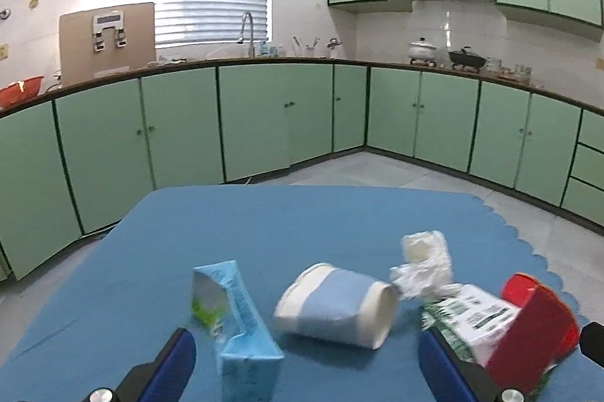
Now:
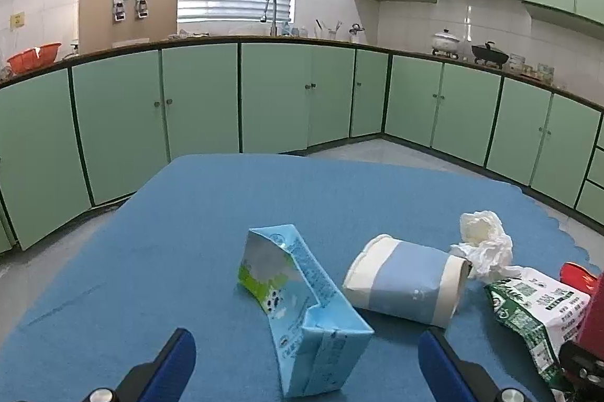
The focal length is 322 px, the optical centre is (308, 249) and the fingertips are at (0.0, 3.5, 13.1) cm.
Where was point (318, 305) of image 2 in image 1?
[242, 334]
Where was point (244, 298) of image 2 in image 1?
[196, 326]
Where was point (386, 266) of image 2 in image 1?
[314, 295]
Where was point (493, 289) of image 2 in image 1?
[425, 309]
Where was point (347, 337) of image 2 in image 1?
[258, 362]
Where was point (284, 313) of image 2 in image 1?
[224, 340]
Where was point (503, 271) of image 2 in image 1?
[439, 290]
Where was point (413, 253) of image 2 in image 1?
[340, 281]
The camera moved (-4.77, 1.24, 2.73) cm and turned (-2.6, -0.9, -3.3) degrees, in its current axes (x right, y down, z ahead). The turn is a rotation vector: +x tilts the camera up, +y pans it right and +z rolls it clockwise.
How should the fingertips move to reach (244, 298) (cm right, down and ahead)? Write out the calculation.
Match in image 1: (196, 326)
Lens distortion: too large to triangulate
Depth ~ 23.6 cm
Right of the camera ~ -4.8 cm
Down from the camera ~ 3.7 cm
Offset = (right, down, depth) - fingertips = (-4.8, 3.7, 23.6) - (0.0, 3.5, 13.1) = (-4.8, 0.2, 10.5) cm
Between the fingers? no
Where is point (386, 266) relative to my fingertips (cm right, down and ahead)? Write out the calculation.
Match in image 1: (314, 295)
Lens distortion: small
With the camera's turn undone = (314, 295) rotated by (2.6, 0.9, 3.3) degrees = (317, 281)
Shift in x = 317 - 386 = -69 px
Pixels from centre = 317 - 308 = 9 px
Depth = (focal length * move right - pixels from centre * move ahead) / shift = (322 * (-4.77) - 9 * 2.73) / (-69) = (-1535.94 - 24.57) / (-69) = -1560.51 / (-69) = 22.6 cm
Right of the camera ~ 5.6 cm
Down from the camera ~ 1.3 cm
Offset = (right, down, depth) - fingertips = (5.6, 1.3, 22.6) - (0.0, 3.5, 13.1) = (5.6, -2.2, 9.5) cm
Between the fingers? no
